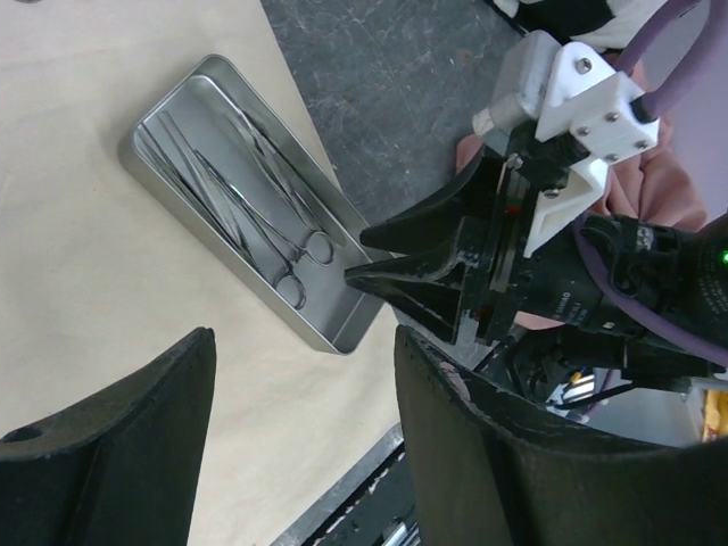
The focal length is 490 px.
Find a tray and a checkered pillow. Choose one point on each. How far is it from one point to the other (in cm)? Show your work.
Tray: at (212, 93), depth ≈ 32.0 cm
Checkered pillow: at (601, 23), depth ≈ 47.7 cm
Difference across the image ≈ 37.2 cm
Depth difference = 47.7 − 32.0 = 15.7 cm
Distance = √(difference across the image² + depth difference²) = √(37.2² + 15.7²) = 40.4 cm
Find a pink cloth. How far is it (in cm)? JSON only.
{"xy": [651, 193], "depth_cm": 56.8}
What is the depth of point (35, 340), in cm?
25.4
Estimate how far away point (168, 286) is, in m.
0.297
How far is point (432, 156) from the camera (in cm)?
44.5
